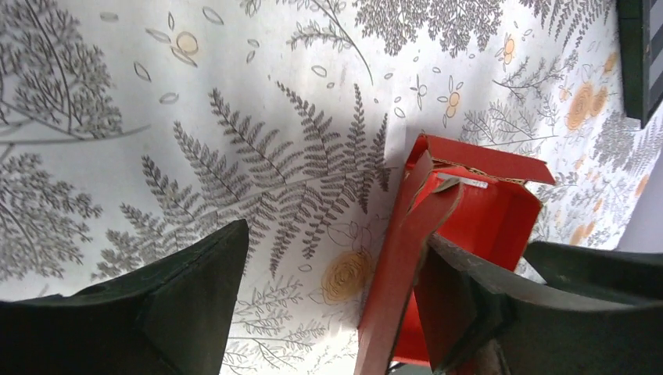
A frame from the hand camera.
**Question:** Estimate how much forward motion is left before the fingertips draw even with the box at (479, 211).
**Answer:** 4.8 centimeters.

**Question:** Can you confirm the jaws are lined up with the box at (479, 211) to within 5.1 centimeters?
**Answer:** No.

